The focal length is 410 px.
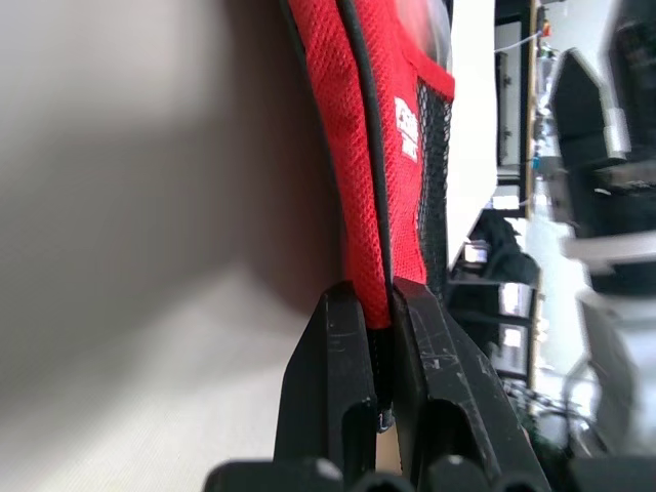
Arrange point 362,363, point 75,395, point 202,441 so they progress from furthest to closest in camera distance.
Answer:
1. point 202,441
2. point 75,395
3. point 362,363

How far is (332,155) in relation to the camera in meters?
0.08

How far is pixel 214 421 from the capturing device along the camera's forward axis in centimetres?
13.8

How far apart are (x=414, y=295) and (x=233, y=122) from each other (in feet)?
0.28

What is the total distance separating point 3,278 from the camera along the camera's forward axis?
81mm

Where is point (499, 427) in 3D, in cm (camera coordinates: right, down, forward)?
(2.4, 2.6, 5.7)

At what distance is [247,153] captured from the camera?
135mm

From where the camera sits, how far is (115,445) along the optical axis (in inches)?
4.22

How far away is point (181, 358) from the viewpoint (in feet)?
0.40

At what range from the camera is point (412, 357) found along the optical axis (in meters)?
0.07

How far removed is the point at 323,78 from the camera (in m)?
0.08

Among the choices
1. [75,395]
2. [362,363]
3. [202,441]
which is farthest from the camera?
[202,441]

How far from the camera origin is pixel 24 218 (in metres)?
0.08

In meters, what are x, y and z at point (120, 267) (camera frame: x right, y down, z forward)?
(-0.053, 0.005, 0.102)

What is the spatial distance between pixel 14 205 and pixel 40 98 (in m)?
0.02

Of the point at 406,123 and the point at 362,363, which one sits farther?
the point at 406,123

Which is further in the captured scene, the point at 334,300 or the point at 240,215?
the point at 240,215

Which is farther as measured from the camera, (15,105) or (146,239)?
(146,239)

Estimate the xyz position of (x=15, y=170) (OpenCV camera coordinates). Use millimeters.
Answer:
(-63, -16, 81)

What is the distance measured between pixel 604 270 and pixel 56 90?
22.4 cm

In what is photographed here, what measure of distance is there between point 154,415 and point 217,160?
78 mm

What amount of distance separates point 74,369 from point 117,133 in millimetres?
58
